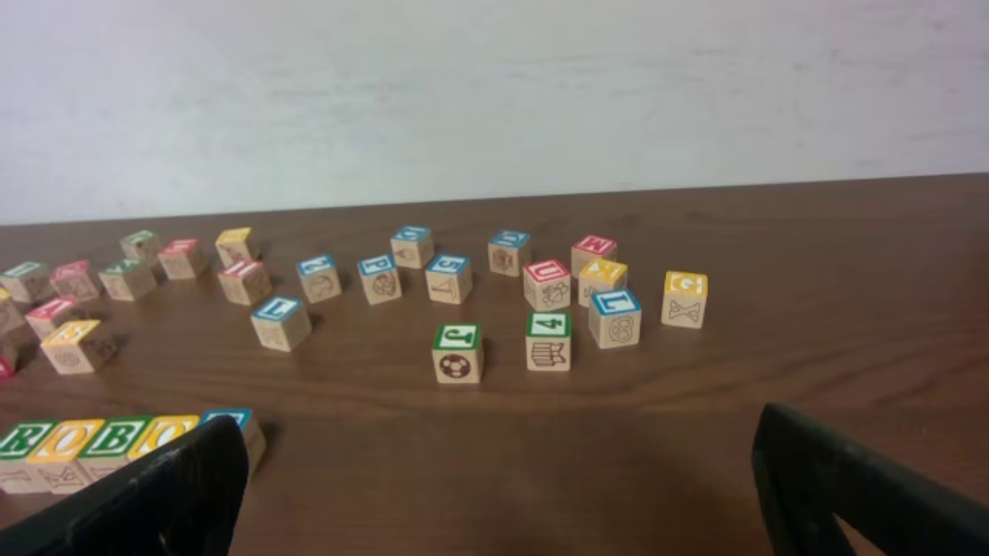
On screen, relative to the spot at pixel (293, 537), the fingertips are higher.
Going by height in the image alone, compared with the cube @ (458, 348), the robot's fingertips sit lower.
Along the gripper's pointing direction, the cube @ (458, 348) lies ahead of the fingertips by 21.4 centimeters.
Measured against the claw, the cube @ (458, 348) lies left.
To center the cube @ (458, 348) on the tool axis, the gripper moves 2.2 centimeters left and 11.3 centimeters down.
